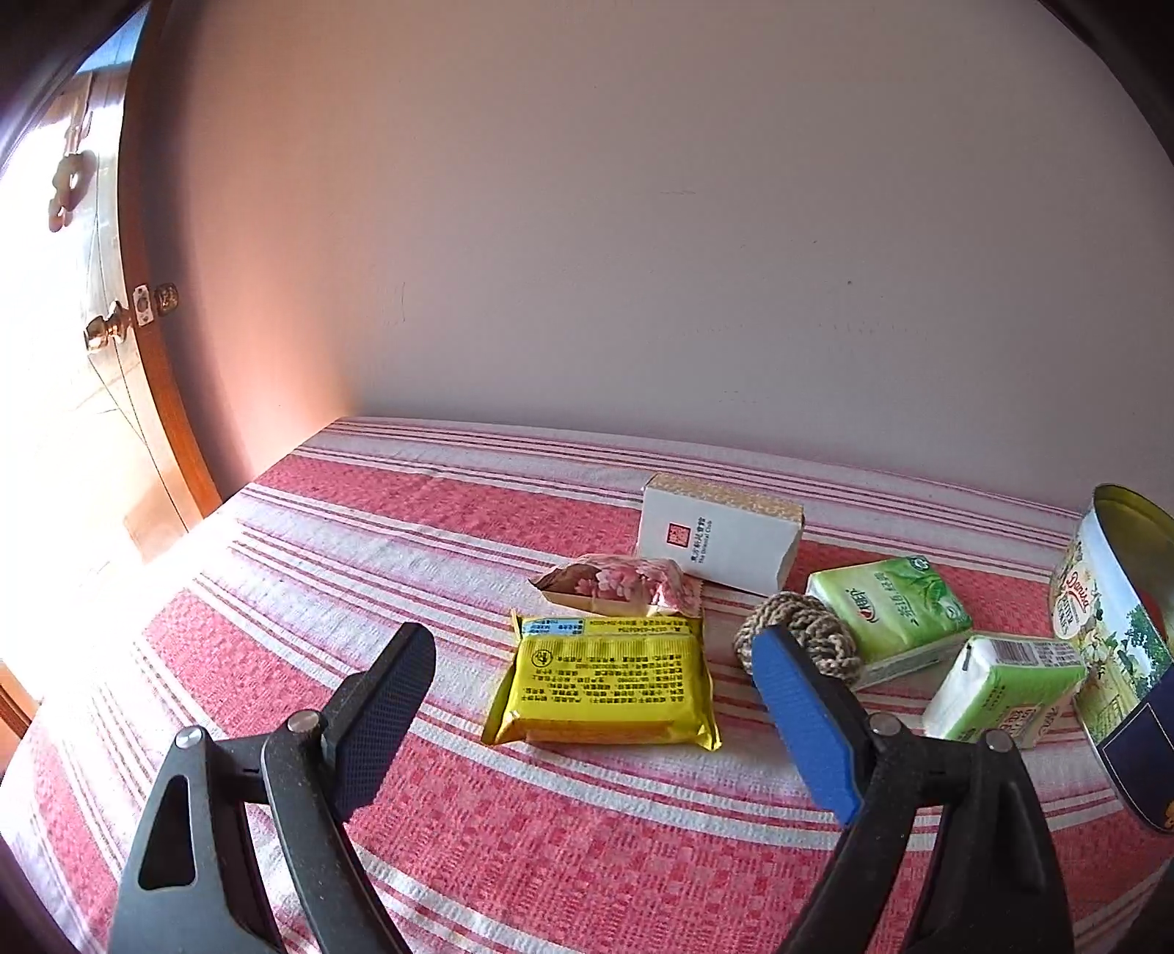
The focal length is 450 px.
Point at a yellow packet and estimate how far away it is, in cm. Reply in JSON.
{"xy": [606, 682], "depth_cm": 15.0}
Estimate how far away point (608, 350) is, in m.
0.332
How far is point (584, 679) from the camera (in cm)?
15.1
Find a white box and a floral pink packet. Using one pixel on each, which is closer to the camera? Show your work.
White box: at (715, 533), depth ≈ 20.3 cm
Floral pink packet: at (624, 583), depth ≈ 18.1 cm
Depths: 18.1 < 20.3
Closer to the camera: floral pink packet
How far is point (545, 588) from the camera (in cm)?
18.5
